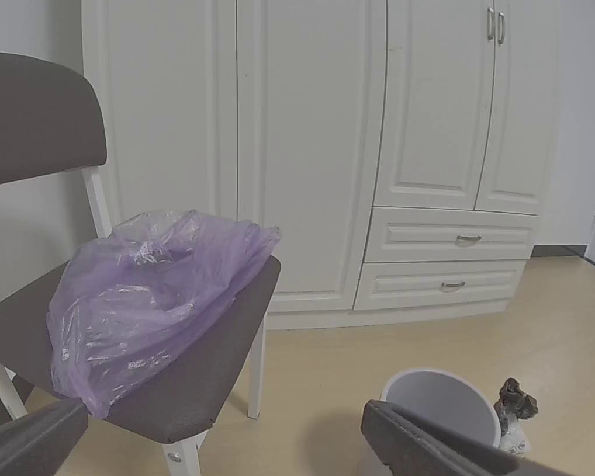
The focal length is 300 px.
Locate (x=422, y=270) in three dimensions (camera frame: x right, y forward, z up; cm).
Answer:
(43.8, 104.8, -10.6)

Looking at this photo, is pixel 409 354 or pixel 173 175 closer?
pixel 173 175

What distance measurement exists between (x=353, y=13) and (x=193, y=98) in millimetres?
475

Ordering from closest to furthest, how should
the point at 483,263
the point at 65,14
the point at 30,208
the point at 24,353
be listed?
the point at 24,353 → the point at 30,208 → the point at 65,14 → the point at 483,263

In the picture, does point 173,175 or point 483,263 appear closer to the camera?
point 173,175

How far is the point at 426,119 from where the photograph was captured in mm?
857

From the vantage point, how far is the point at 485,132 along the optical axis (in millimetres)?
918

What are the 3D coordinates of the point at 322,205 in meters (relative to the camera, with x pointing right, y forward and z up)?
(0.073, 0.879, 0.093)

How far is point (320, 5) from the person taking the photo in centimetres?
68.1

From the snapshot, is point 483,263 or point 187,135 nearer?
point 187,135

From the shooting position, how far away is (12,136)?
305mm

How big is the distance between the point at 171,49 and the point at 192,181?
343mm

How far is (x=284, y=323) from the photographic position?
3.315 feet

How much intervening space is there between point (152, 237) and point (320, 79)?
23.32 inches

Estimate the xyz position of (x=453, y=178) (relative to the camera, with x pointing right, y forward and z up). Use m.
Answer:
(0.505, 0.949, 0.191)

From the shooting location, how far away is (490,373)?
0.90 meters

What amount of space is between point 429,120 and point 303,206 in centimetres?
45.7

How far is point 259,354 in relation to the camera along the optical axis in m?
0.59

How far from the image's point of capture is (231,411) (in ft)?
2.24

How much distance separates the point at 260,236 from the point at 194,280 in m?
0.17

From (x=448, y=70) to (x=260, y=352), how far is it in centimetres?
92.0

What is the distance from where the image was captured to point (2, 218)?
0.52 m

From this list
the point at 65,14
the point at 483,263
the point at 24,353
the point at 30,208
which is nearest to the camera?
the point at 24,353
